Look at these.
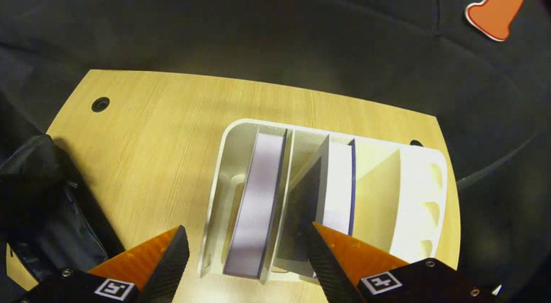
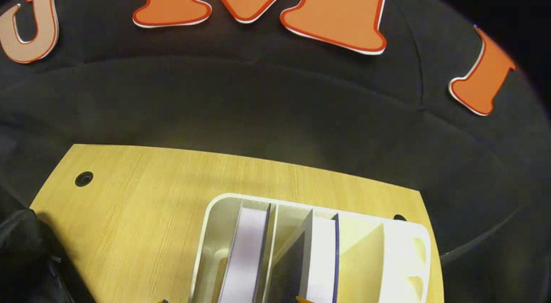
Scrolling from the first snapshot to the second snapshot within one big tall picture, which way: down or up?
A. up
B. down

A

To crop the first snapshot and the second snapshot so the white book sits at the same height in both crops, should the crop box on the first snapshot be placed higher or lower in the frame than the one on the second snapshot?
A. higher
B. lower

A

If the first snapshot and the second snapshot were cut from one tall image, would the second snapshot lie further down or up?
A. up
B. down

A

